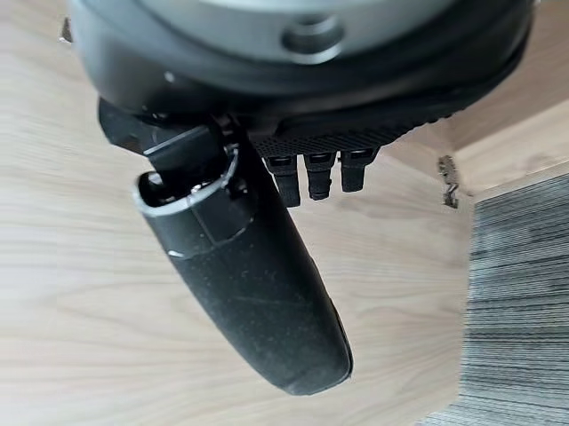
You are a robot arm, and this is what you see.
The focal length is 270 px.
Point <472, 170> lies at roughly 0.55 metres from the camera.
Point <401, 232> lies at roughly 0.40 metres from the camera.
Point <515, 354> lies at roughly 0.52 metres from the camera.
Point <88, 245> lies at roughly 0.20 metres from the camera.
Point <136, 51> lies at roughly 0.04 metres from the camera.
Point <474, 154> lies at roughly 0.55 metres from the camera.
